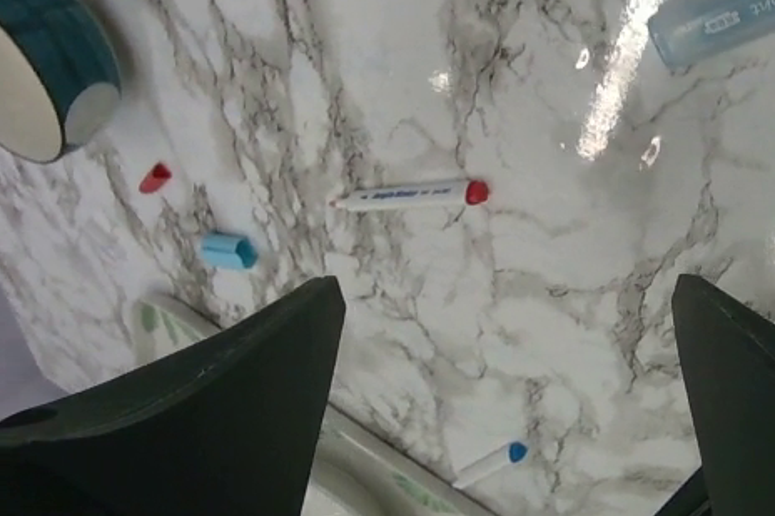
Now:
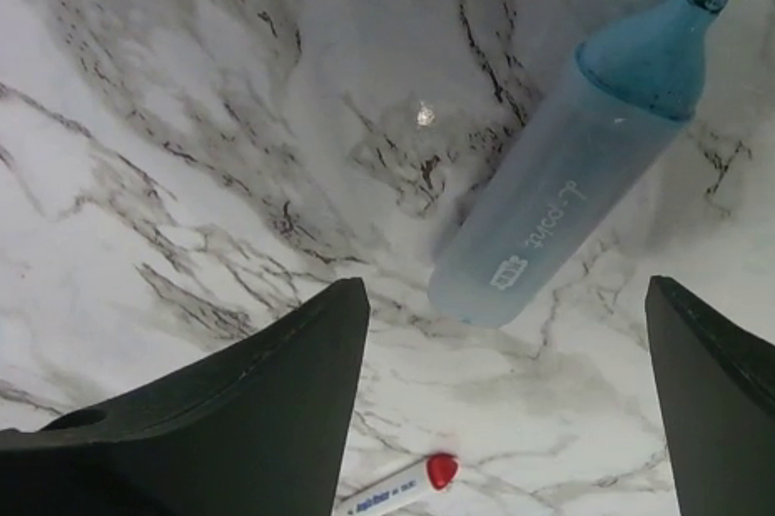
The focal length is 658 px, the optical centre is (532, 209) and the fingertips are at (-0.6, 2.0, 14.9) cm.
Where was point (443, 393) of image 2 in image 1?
[548, 123]
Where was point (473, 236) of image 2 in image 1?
[708, 1]
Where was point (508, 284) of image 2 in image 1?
[714, 30]
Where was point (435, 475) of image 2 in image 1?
[471, 192]
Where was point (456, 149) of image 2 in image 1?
out of view
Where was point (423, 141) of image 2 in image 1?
out of view
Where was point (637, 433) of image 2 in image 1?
[625, 249]
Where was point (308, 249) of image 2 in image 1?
out of view
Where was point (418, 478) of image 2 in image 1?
[454, 189]
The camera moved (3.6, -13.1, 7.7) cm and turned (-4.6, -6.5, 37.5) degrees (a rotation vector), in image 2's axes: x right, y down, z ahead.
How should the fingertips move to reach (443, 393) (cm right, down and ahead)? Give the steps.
In image 1: (548, 123)
Lens distortion: small
Without the rotation = (548, 123) rotated by (4.6, 6.5, -37.5) degrees = (545, 56)
Parallax in y = 56 − 393 = -337 px
Pixels from centre = 56 − 209 = -153 px
Depth = (focal length × move down − pixels from centre × move ahead) / parallax = (658 × (-13.1) − (-153) × 7.7) / (-337) = (-8619.8 − (-1178.1)) / (-337) = -7441.7 / (-337) = 22.1 cm
Right of the camera = (x − centre x) × depth / focal length = (443 − 532) × 22.1 / 658 = -3.0 cm
Down from the camera = (y − centre y) × depth / focal length = (393 − 209) × 22.1 / 658 = 6.2 cm
From the fingertips = (right, down, depth) − fingertips = (-3.0, 6.2, 22.1) − (-0.6, 2.0, 14.9) = (-2.4, 4.2, 7.2) cm
Between the fingers? no
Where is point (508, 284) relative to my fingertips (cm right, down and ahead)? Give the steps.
In image 1: (714, 30)
Lens distortion: small
Without the rotation = (714, 30) rotated by (4.6, 6.5, -37.5) degrees = (624, -134)
Parallax in y = -134 − 284 = -418 px
Pixels from centre = -134 − 209 = -343 px
Depth = (focal length × move down − pixels from centre × move ahead) / parallax = (658 × (-13.1) − (-343) × 7.7) / (-418) = (-8619.8 − (-2641.1)) / (-418) = -5978.7 / (-418) = 14.3 cm
Right of the camera = (x − centre x) × depth / focal length = (508 − 532) × 14.3 / 658 = -0.5 cm
Down from the camera = (y − centre y) × depth / focal length = (284 − 209) × 14.3 / 658 = 1.6 cm
From the fingertips = (right, down, depth) − fingertips = (-0.5, 1.6, 14.3) − (-0.6, 2.0, 14.9) = (0.1, -0.4, -0.6) cm
Between the fingers? yes
